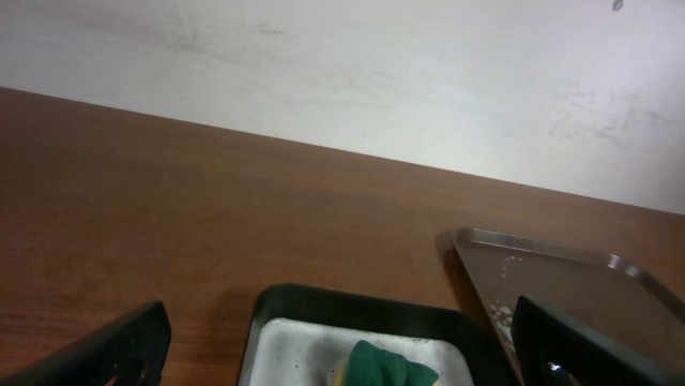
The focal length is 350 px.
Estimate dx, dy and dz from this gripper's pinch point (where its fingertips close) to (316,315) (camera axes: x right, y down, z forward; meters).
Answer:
(-0.022, 0.066, 0.187)

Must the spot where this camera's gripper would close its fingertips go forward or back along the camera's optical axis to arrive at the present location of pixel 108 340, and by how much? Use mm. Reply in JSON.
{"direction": "back", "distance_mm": 24}

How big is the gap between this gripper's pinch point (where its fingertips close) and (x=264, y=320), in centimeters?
19.6

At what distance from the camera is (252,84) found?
562 mm

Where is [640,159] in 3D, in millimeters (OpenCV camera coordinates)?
(611, -71, 709)

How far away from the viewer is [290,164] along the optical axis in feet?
1.76

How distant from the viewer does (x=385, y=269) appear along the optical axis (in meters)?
0.38

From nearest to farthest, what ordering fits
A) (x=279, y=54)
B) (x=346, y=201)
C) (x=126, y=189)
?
(x=126, y=189)
(x=346, y=201)
(x=279, y=54)

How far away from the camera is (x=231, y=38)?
52.6cm

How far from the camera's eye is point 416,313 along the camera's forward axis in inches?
11.42

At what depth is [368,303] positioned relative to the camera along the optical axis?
0.924 feet

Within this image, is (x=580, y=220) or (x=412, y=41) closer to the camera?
(x=412, y=41)

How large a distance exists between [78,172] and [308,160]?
0.985 feet

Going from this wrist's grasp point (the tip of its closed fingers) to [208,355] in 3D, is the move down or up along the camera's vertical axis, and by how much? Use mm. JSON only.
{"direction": "down", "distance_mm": 82}

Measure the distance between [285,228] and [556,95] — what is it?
0.55 metres

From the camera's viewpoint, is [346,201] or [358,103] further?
[358,103]

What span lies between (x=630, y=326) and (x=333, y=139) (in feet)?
1.60

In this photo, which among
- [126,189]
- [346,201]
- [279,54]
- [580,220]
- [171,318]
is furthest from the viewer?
[580,220]

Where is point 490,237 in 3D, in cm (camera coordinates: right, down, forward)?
(20.0, 6.0, 47.5)

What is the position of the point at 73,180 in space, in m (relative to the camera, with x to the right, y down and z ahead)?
(-0.296, -0.014, 0.376)

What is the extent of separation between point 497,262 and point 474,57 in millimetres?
343

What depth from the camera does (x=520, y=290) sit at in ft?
1.32

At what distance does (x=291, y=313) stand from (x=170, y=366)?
9.1 centimetres

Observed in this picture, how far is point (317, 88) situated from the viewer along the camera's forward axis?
1.892ft

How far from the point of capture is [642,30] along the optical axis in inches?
22.85

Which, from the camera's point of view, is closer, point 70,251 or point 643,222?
point 70,251

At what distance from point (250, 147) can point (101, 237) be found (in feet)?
0.89
